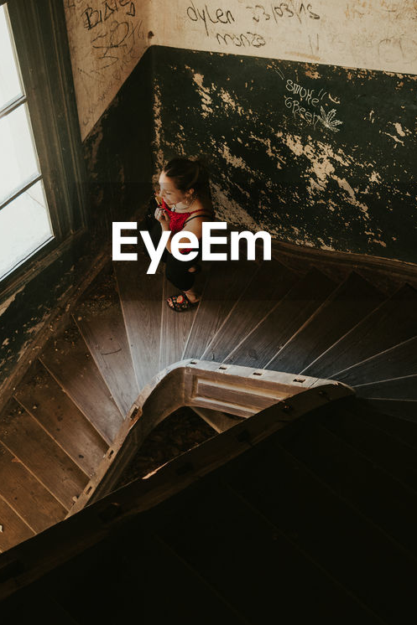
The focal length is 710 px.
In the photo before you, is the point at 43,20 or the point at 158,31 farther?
the point at 158,31

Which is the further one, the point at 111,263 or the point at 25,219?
the point at 111,263

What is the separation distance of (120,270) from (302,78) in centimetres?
197

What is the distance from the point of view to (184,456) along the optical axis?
216cm

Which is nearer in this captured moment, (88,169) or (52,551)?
(52,551)

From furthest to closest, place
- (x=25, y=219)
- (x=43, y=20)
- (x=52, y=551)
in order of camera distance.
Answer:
(x=25, y=219), (x=43, y=20), (x=52, y=551)

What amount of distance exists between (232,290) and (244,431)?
2.58 m

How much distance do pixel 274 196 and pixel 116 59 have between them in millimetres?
1406

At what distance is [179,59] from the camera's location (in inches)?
179

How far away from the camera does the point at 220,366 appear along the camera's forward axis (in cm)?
431

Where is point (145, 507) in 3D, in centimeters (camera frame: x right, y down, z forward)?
(-16, 50, 187)

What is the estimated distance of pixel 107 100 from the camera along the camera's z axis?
14.4ft

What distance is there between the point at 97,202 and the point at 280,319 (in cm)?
147

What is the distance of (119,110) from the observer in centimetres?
456

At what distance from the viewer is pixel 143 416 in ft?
14.5

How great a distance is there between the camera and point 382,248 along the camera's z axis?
4.52 metres

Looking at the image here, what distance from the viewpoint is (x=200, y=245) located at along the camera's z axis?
15.1 ft

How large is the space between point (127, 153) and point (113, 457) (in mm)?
2073

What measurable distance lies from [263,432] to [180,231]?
210 centimetres

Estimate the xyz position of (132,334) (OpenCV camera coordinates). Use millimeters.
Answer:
(-531, 150, 4918)

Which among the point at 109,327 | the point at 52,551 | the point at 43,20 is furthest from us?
the point at 109,327

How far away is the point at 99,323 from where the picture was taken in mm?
5022

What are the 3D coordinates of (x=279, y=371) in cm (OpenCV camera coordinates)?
(41, 34, 417)
